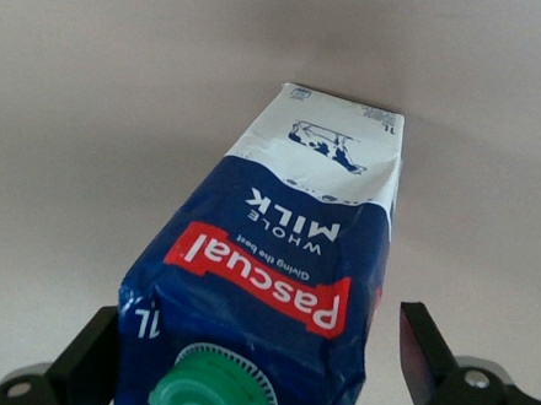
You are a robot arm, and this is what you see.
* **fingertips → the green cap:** 5.0 cm
